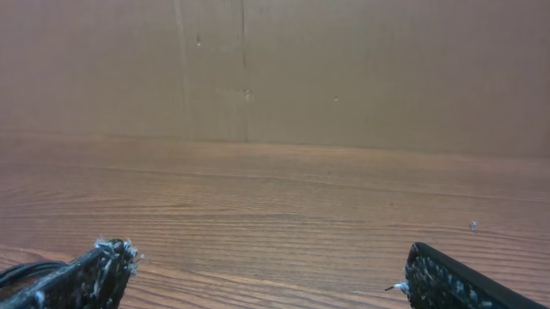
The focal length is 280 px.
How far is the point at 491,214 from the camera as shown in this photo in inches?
15.40

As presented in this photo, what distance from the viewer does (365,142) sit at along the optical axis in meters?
0.602

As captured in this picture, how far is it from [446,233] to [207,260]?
0.306 m

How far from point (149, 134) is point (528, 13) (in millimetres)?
789

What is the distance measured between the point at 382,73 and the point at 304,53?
0.517ft

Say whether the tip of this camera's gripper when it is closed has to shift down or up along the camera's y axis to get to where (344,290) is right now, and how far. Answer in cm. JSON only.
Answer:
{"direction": "down", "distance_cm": 10.9}

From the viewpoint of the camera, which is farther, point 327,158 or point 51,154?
point 51,154

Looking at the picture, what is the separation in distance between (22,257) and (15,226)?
0.085 meters

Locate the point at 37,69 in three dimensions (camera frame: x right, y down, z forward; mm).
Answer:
(-567, -203, 666)

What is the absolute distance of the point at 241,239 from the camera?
36.2 centimetres

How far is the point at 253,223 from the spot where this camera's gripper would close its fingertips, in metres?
0.303

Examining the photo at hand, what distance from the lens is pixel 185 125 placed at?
661 mm

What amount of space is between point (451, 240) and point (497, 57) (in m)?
0.368

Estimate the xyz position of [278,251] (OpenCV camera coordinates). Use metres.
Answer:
(0.007, 0.121, 0.340)

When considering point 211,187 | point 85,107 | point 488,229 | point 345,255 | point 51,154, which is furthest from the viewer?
point 85,107

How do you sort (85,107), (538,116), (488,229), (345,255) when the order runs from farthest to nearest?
1. (85,107)
2. (538,116)
3. (488,229)
4. (345,255)

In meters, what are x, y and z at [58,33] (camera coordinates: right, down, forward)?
(-0.482, -0.269, 0.623)

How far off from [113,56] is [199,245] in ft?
1.663

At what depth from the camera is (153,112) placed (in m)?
0.661

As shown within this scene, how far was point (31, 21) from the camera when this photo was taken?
62.2 cm

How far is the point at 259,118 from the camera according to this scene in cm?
62.2

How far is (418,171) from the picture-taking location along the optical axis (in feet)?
1.669

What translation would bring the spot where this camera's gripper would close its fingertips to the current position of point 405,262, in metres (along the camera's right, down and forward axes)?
(0.153, 0.091, 0.225)

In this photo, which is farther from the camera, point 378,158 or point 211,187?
point 378,158

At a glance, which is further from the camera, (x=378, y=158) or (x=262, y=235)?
(x=378, y=158)

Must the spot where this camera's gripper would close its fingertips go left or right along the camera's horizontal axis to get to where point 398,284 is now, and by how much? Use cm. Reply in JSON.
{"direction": "right", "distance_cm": 13.3}

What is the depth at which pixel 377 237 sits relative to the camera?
0.359 m
